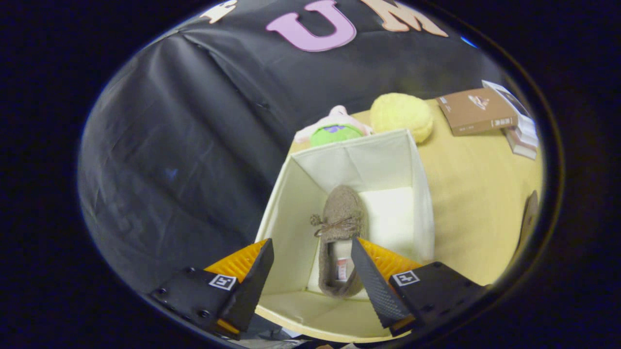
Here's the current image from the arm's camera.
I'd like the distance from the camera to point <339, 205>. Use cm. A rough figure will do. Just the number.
27
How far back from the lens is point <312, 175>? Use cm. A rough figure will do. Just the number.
30
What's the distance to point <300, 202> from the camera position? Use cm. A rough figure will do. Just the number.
26
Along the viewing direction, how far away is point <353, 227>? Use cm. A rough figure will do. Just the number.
23
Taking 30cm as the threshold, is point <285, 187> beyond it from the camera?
No
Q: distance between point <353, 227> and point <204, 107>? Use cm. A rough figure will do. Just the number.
72
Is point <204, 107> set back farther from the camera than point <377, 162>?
Yes
